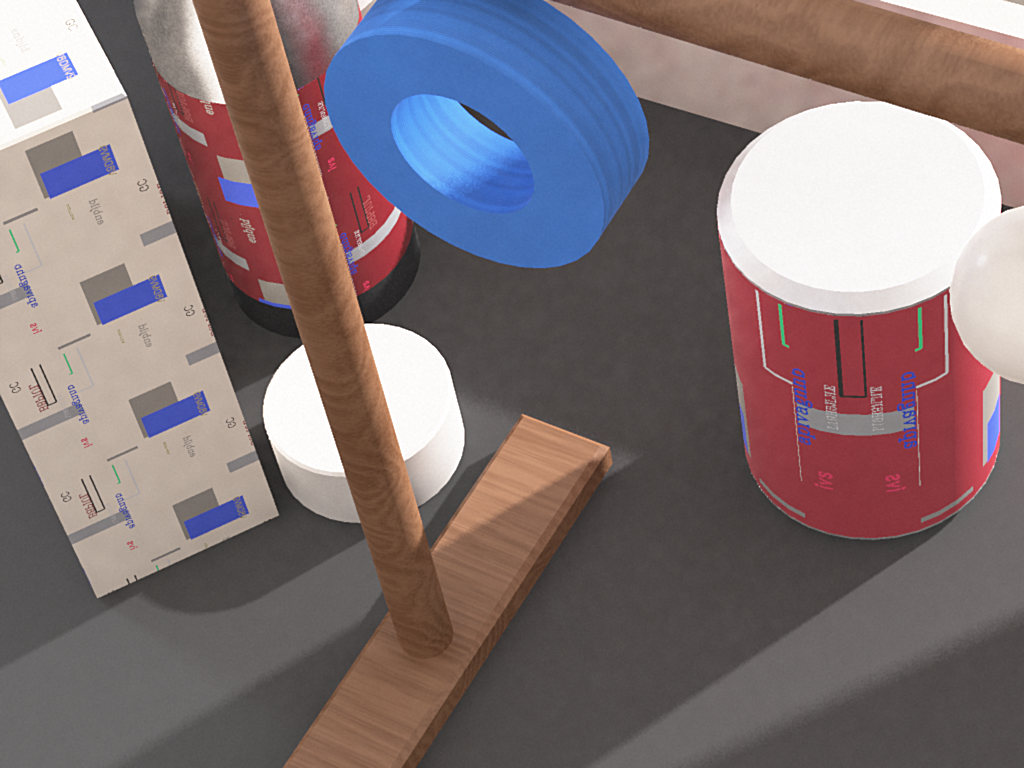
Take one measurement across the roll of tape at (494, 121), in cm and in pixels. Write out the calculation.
Actual size ≈ 6.1 cm
Opposite edges: (357, 27), (618, 206)
Size in the image = √((618 - 357)² + (206 - 27)²) = 316 px
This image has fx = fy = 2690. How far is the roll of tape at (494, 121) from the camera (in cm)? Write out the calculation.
Depth = focal length × actual size / size in the image = 2690 × 6.1 / 316 = 51.9 cm
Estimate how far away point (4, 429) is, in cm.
83.8
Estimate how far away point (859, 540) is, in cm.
76.8
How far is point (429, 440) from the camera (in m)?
0.781
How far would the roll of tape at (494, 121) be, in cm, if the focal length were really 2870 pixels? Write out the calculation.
Depth = focal length × actual size / size in the image = 2870 × 6.1 / 316 = 55.4 cm
